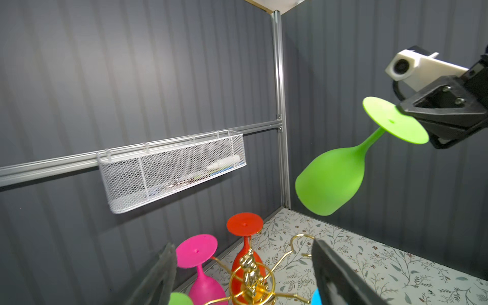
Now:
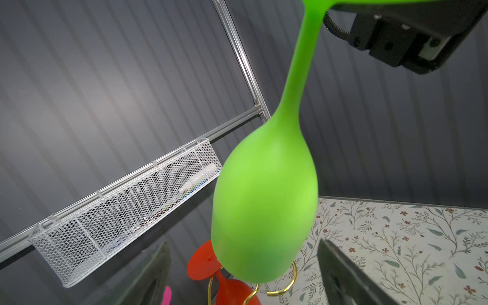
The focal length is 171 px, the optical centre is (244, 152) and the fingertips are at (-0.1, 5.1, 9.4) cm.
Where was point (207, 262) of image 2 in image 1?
[242, 227]
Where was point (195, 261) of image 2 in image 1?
[233, 222]
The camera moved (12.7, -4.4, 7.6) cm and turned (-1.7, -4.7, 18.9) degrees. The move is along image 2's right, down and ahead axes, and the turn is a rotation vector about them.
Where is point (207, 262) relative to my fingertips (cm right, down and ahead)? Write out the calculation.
Same point in image 1: (242, 227)
Lens distortion: small
Corrected for the turn = (242, 227) rotated by (1.7, 4.7, -18.9) degrees = (279, 216)
Disparity in x = 279 - 207 = 72 px
Pixels from centre = 279 - 244 = 35 px
Depth = (focal length * move right - pixels from centre * move ahead) / disparity = (171 * 12.7 - 35 * 7.6) / 72 = (2171.7 - 266) / 72 = 1905.7 / 72 = 26.5 cm
Right of the camera ≈ -5.7 cm
Down from the camera ≈ 16.0 cm
Offset = (right, down, depth) - fingertips = (-5.7, 16.0, 26.5) - (-0.1, 5.1, 9.4) = (-5.6, 10.9, 17.1) cm
Between the fingers? no
